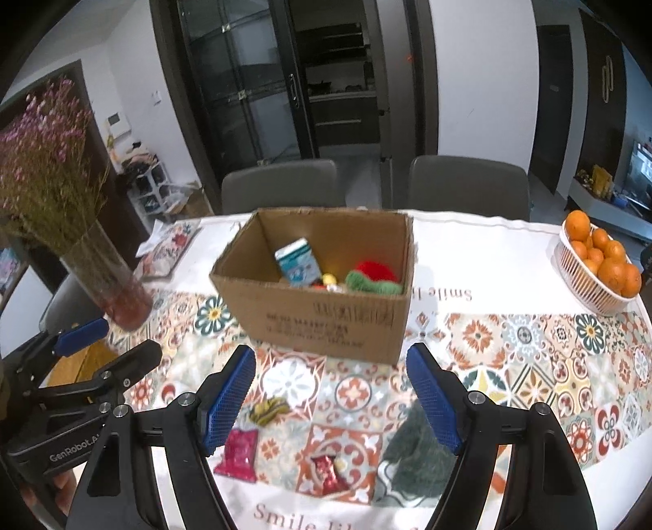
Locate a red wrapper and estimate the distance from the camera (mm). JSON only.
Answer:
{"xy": [328, 473], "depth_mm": 225}

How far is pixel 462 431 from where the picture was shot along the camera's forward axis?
62mm

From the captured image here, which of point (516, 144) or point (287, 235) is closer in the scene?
point (287, 235)

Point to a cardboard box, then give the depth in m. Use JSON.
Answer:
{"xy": [326, 314], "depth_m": 0.262}

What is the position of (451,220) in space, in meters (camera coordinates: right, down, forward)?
(0.285, -0.141, 0.530)

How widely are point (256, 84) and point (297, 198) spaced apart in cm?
109.4

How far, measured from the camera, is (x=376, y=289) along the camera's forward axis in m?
0.33

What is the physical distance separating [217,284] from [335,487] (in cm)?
27.8

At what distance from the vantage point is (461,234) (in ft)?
1.63

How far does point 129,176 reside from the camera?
126.7 cm

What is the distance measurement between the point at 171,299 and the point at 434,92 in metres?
1.37

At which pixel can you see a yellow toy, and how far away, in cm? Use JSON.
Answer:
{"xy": [267, 410], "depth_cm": 28.2}

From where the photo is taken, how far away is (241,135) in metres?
1.38

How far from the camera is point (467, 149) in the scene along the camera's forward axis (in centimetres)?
107.7

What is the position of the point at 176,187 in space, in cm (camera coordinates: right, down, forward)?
(-109.1, -66.5, 145.9)

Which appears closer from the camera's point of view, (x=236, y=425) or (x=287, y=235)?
(x=236, y=425)

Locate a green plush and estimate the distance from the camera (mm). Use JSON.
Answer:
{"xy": [373, 283], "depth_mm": 332}

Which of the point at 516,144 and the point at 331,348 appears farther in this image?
the point at 516,144

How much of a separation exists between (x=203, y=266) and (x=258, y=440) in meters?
0.43

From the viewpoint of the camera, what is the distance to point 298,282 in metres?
0.39

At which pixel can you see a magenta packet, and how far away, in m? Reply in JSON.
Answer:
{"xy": [238, 451], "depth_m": 0.248}

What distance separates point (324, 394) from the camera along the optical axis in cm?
31.5

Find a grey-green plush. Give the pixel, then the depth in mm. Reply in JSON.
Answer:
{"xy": [416, 449], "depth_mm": 204}
